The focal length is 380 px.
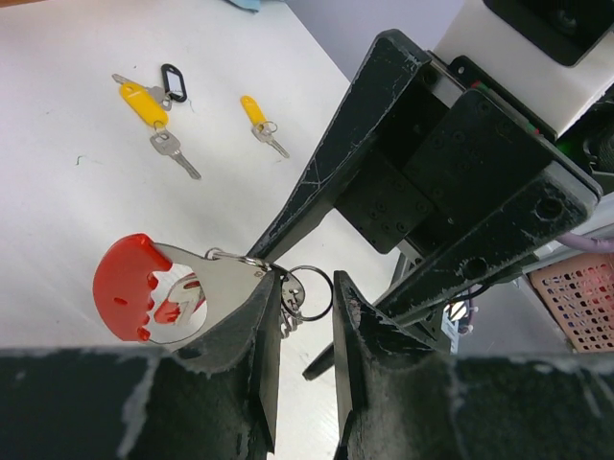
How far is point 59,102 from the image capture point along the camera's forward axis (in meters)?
0.280

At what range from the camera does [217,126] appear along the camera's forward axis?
1.262ft

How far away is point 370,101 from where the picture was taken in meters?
0.145

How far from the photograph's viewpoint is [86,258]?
24.5 centimetres

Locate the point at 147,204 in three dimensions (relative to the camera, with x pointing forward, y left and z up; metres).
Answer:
(0.292, 0.130, 0.019)

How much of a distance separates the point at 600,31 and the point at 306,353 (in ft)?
0.975

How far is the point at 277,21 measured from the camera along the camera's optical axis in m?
0.578

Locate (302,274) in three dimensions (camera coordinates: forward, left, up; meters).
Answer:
(0.376, 0.010, -0.045)

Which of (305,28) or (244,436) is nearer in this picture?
(244,436)

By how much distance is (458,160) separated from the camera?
0.148 metres

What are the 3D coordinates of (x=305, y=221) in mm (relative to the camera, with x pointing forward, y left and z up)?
(164, 3, 3)

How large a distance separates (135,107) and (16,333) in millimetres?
201

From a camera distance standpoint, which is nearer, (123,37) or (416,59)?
(416,59)

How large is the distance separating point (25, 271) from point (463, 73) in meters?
0.255

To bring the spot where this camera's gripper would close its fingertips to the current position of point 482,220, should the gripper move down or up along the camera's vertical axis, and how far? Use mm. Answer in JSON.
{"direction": "up", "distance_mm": 22}

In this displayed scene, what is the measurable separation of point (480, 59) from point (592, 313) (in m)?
0.856

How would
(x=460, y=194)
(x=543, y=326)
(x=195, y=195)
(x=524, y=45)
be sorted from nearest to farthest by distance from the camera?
(x=524, y=45) < (x=460, y=194) < (x=195, y=195) < (x=543, y=326)

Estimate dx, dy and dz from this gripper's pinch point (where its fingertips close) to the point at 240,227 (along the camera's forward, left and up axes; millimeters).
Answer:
(197, 65, 21)

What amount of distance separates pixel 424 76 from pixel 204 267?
4.59 inches

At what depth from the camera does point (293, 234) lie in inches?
6.44

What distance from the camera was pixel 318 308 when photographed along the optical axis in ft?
1.214

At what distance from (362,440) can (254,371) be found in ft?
0.086

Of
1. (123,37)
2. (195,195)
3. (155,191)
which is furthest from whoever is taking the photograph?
(123,37)

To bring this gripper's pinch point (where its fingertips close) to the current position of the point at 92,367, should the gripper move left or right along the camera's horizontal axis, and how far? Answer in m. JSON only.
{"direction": "left", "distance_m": 0.017}

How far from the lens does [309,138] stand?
19.44 inches

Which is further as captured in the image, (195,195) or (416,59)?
(195,195)

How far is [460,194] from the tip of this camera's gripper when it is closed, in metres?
0.072
